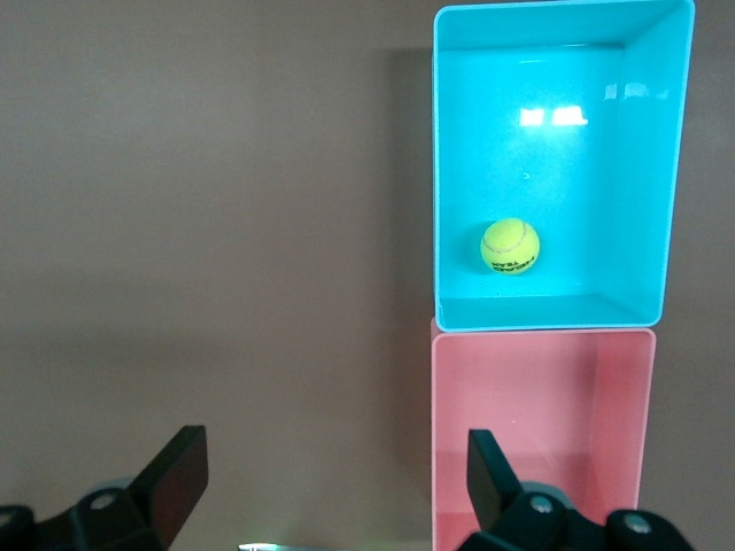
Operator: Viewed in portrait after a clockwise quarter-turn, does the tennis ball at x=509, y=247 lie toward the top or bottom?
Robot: bottom
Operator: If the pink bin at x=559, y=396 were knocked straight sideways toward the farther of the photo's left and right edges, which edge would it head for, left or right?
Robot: left
